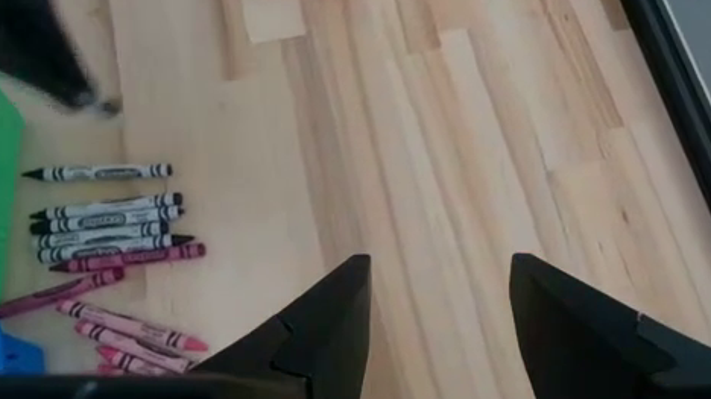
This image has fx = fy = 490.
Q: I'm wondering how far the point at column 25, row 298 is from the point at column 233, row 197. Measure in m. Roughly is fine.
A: approx 0.13 metres
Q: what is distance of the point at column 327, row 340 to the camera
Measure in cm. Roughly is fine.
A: 7 centimetres from the camera.
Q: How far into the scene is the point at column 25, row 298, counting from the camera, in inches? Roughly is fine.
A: 12 inches, roughly.
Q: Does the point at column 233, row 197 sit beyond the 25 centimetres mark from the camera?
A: yes
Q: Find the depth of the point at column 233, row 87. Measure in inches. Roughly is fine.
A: 14 inches, roughly.
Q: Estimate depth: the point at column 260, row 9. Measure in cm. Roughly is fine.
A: About 37 centimetres from the camera.
